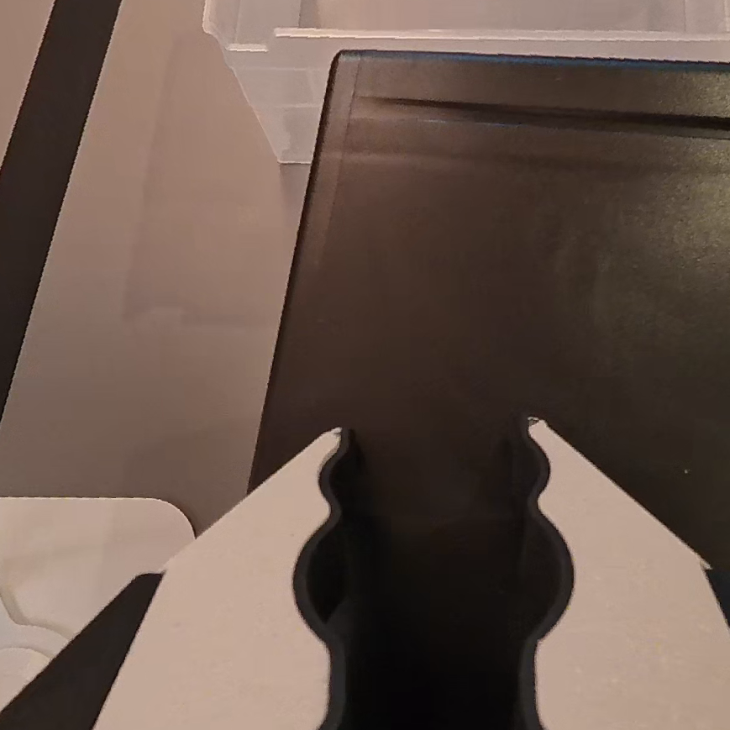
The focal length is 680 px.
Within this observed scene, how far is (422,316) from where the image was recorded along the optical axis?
6.58 inches

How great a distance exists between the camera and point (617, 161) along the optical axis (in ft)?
0.586

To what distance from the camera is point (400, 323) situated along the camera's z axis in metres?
0.167

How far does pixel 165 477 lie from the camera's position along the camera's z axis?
1.283 ft

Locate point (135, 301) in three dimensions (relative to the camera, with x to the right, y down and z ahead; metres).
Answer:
(-0.136, -0.032, 0.447)

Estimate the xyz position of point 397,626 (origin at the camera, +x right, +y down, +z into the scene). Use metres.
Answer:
(0.007, 0.055, 0.134)

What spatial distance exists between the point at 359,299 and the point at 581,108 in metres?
0.078

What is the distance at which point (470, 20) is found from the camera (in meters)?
0.516

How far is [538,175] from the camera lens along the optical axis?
0.592 feet

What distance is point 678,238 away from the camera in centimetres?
16.6

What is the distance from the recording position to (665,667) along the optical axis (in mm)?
70

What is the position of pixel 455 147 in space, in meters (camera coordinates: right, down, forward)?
(0.025, -0.053, 0.188)

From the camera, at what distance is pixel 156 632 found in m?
0.082

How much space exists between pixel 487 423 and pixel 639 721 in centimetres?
9.2
